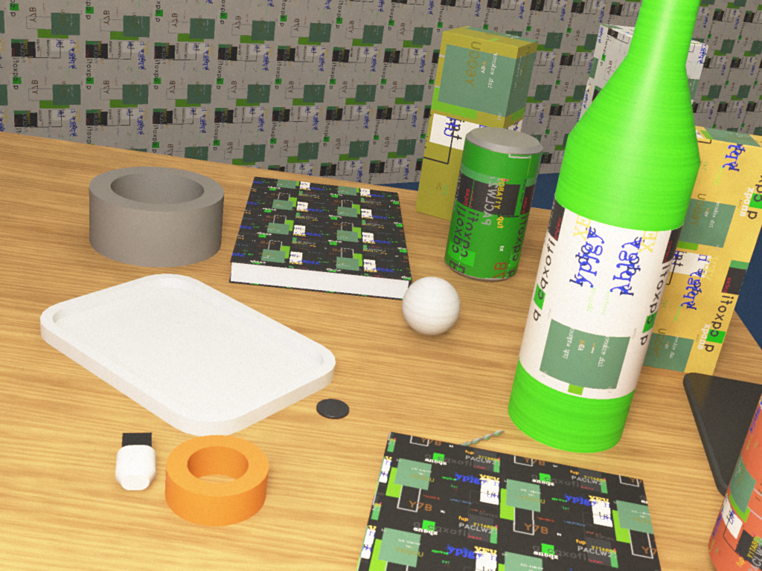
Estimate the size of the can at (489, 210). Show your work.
True size ≈ 13.2 cm
Endpoints: (476, 280), (506, 129)
Size in the image = √((506 - 476)² + (280 - 129)²) = 154 px
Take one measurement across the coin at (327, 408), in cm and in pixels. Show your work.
True size ≈ 2.1 cm
Endpoints: (316, 408), (349, 408)
Size in the image = 349 - 316 = 33 px
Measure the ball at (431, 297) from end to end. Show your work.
True size ≈ 4.3 cm
Endpoints: (431, 276), (431, 334)
Size in the image = 334 - 276 = 58 px
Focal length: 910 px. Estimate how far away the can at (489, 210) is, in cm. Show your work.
Depth = focal length · true size / size in the image = 910 · 13.2 / 154 = 78.0 cm
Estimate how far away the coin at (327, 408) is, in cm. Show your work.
Depth = focal length · true size / size in the image = 910 · 2.1 / 33 = 57.9 cm
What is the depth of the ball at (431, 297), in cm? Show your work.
Depth = focal length · true size / size in the image = 910 · 4.3 / 58 = 67.5 cm
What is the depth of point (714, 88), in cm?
483.8
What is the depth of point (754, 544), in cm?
44.7
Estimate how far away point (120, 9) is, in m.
3.114
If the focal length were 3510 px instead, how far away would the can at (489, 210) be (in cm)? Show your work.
Depth = focal length · true size / size in the image = 3510 · 13.2 / 154 = 300.9 cm
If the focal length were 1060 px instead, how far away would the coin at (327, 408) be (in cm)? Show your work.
Depth = focal length · true size / size in the image = 1060 · 2.1 / 33 = 67.5 cm
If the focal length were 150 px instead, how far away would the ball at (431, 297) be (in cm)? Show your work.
Depth = focal length · true size / size in the image = 150 · 4.3 / 58 = 11.1 cm
